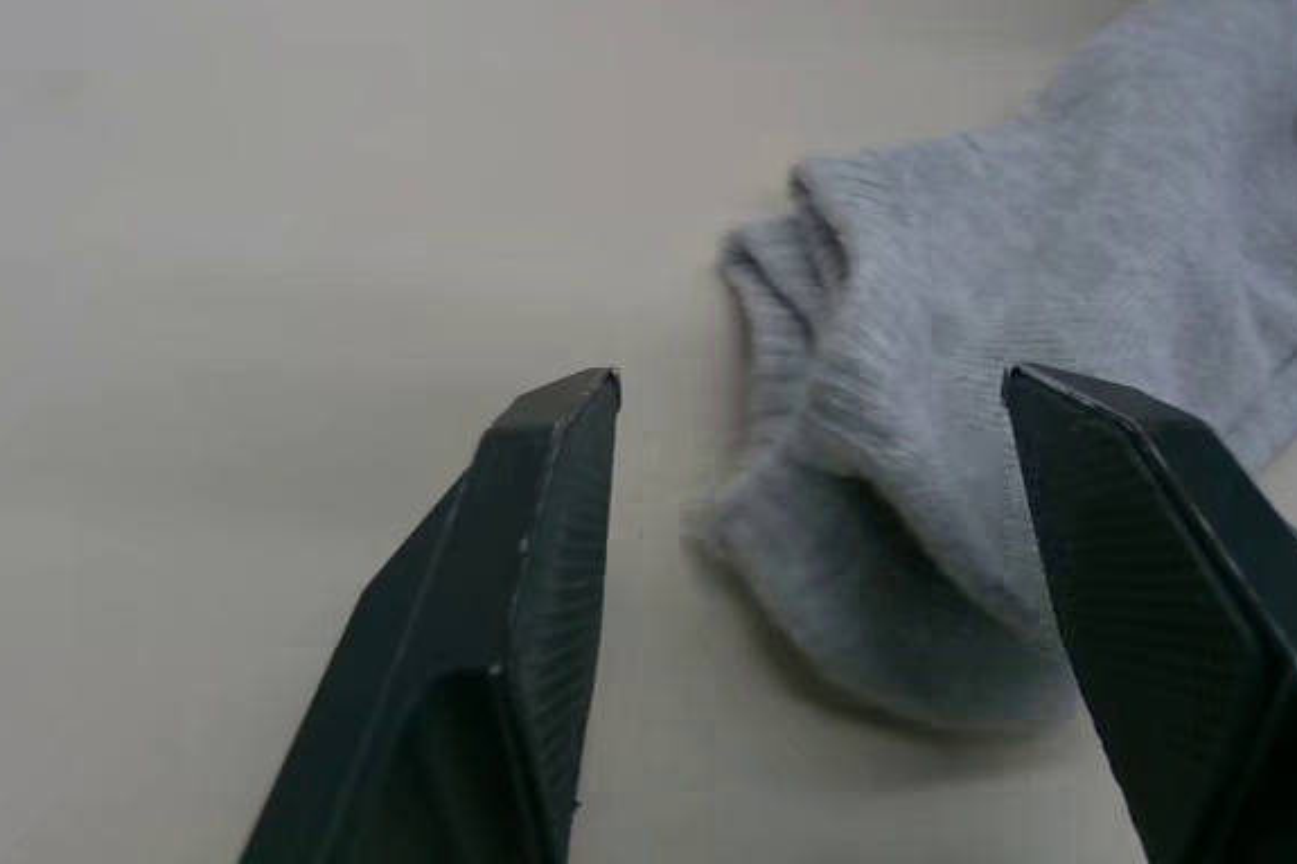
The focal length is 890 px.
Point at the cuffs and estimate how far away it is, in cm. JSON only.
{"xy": [894, 438], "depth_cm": 9.1}
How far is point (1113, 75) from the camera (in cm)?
16.4
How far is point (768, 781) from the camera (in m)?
0.092
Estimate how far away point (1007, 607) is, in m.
0.088
